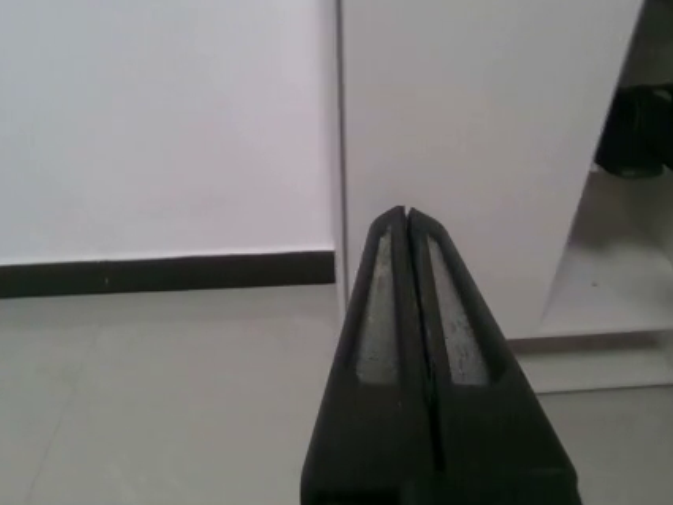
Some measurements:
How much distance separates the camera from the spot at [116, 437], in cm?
~63.0 centimeters

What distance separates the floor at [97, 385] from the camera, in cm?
~68.0 centimeters

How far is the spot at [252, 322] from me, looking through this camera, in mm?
~744 millimeters

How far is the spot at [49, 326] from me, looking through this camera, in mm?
~747 millimeters

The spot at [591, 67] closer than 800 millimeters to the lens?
Yes

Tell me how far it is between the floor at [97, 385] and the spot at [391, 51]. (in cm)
~57.0 centimeters

